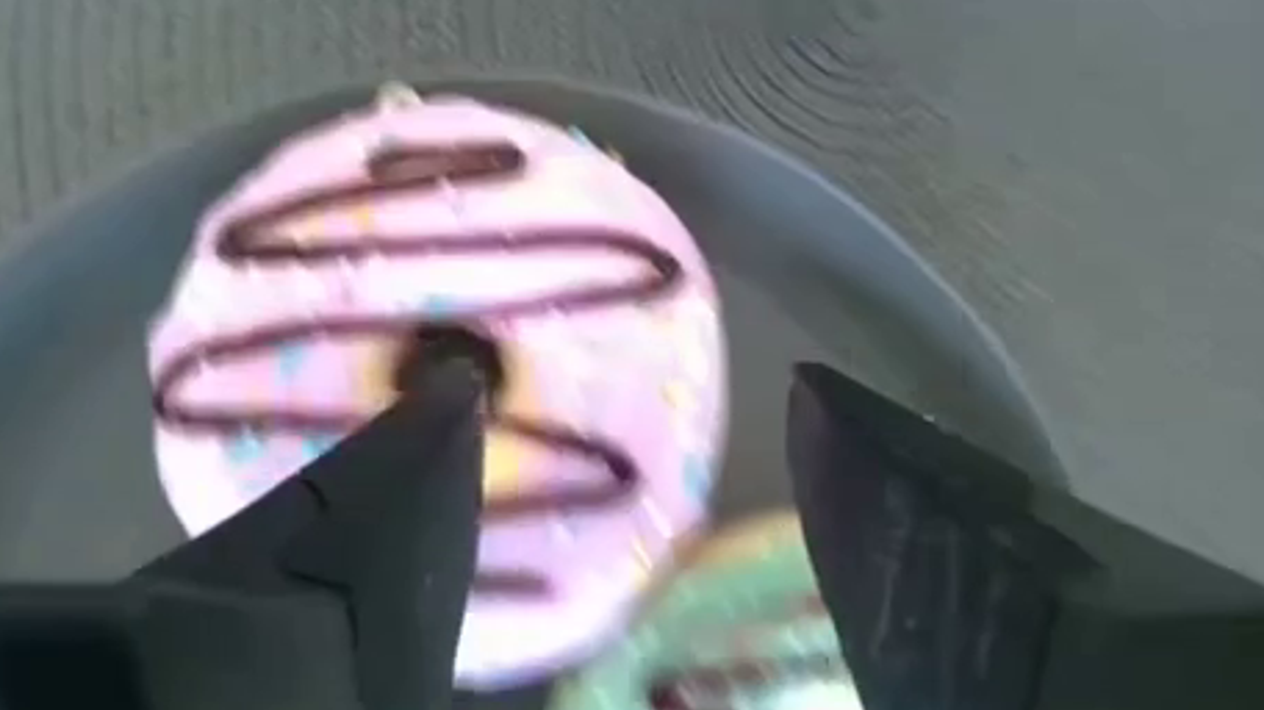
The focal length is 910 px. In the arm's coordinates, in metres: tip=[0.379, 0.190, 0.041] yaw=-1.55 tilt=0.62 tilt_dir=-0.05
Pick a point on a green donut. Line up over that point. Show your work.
Green donut: pixel (733, 658)
Spot straight below the gripper: (638, 431)
Offset right in the image ≈ 0.011 m
Offset up in the image ≈ -0.028 m
Image right, in the arm's axes = (cos(yaw), sin(yaw)) = (cos(-1.55), sin(-1.55)) = (0.021, -1.000)
Image up, in the arm's axes = (-sin(yaw), cos(yaw)) = (1.000, 0.021)
Move = offset right * image right + offset up * image up = 0.011 * (0.021, -1.000) + (-0.028) * (1.000, 0.021) = (-0.028, -0.012) m
Goal = tip + move = (0.379, 0.190) + (-0.028, -0.012) = (0.351, 0.178) m
Distance to move = sqrt((-0.028)^2 + (-0.012)^2) = 0.030 m
Lined up to begin with (within 0.02 m)? 0.030 >= 0.02, so no
